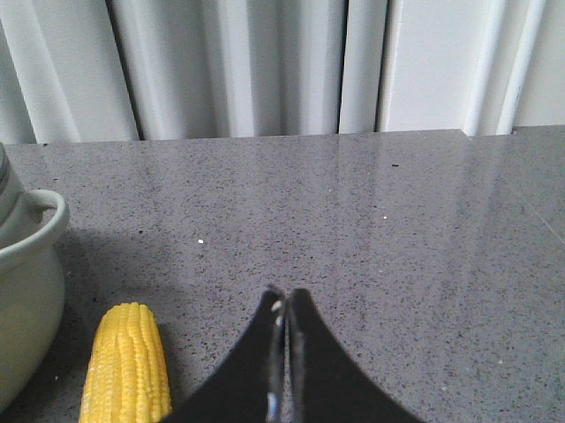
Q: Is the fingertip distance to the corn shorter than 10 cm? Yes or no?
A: No
